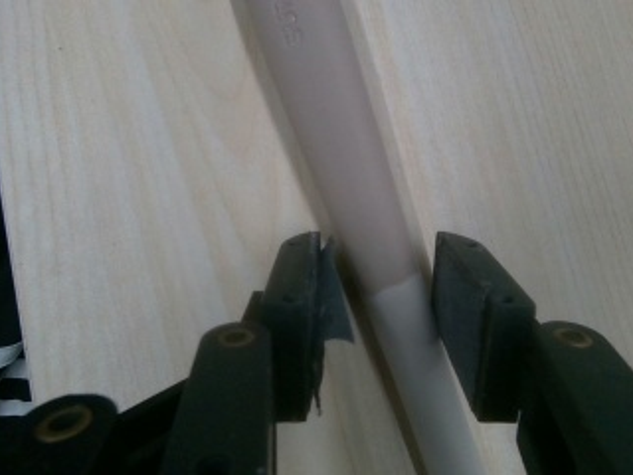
Input: Along the viewing direction, how far away is the spot at (588, 145) (cm)?
Output: 11.8
Input: I'm trying to figure out how much farther back the spot at (12, 48) is than the spot at (404, 414). Any idea (cm)?
Output: 2.7
Input: Distance between the spot at (596, 78) and the spot at (190, 321) please
[cm]
Output: 13.2
Input: How far back from the lens is the spot at (155, 291) (cm)?
Output: 11.5
Input: Determine the distance from the spot at (155, 291) to the spot at (588, 145). [cm]
Output: 12.6
